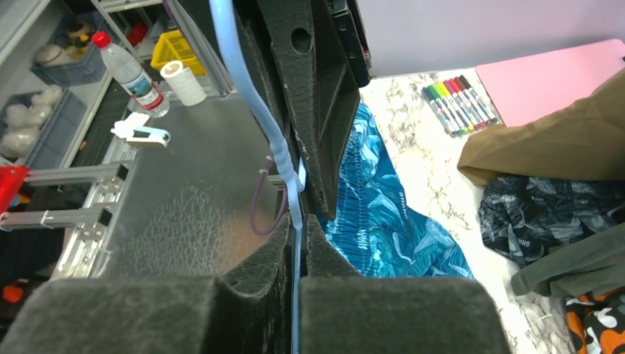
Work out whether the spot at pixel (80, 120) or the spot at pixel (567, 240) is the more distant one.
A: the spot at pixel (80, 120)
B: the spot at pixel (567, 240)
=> A
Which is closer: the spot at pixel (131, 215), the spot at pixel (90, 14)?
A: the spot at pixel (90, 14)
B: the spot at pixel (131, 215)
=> B
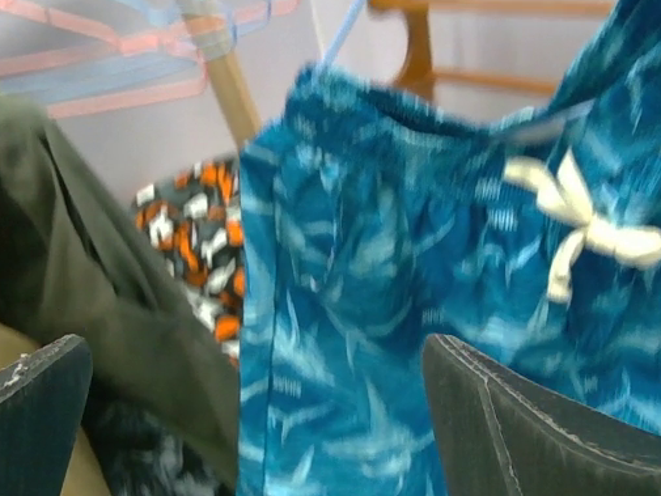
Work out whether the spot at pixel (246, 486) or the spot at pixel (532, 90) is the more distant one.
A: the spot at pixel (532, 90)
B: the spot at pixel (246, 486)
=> A
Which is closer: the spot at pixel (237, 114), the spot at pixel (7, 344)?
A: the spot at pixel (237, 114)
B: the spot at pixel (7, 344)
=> B
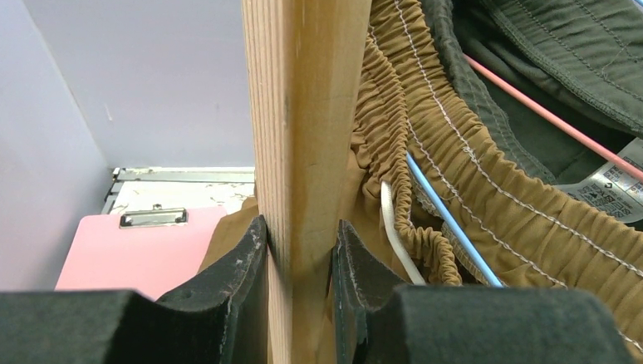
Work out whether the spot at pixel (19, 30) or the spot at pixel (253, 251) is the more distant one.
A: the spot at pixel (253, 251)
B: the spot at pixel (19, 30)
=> B
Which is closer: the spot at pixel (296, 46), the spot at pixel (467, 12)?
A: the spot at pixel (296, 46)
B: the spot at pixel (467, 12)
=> A
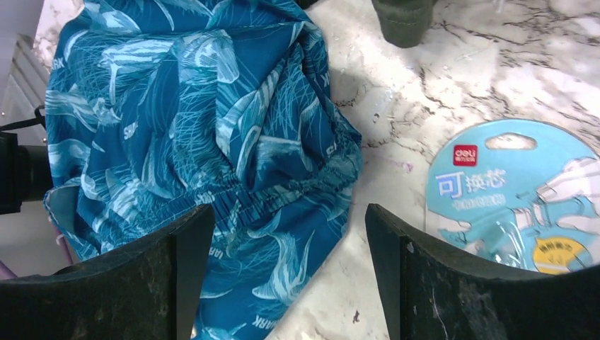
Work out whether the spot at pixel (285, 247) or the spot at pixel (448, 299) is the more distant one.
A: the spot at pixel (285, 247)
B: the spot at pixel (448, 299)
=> A
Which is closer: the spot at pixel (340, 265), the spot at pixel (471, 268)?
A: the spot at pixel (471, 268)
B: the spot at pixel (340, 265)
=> A
